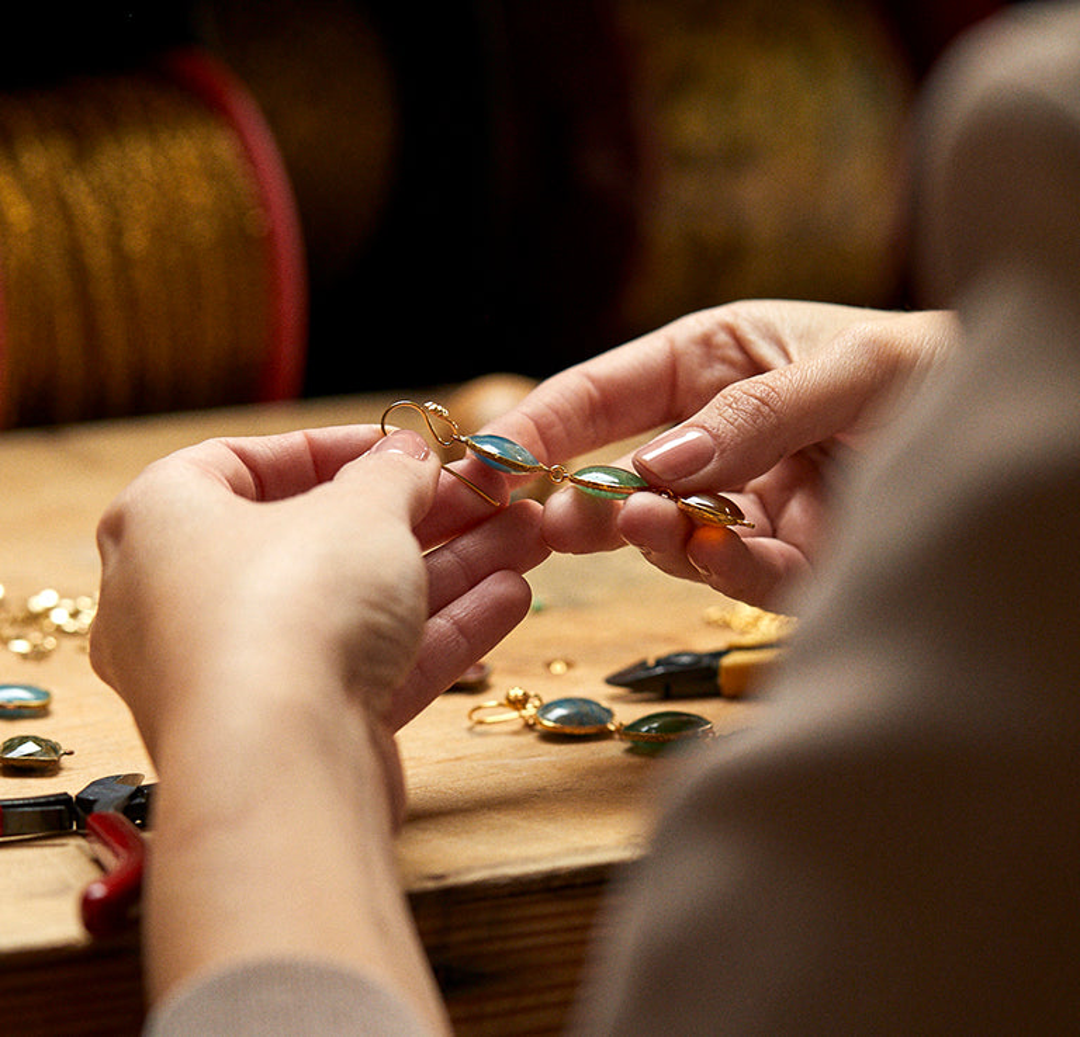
The actual length of the teal gemstone at pixel <664, 731> is close to 2.3 centimetres.
The estimated depth of the hand tool on table at pixel <699, 672> from the camera is 60.4 centimetres.
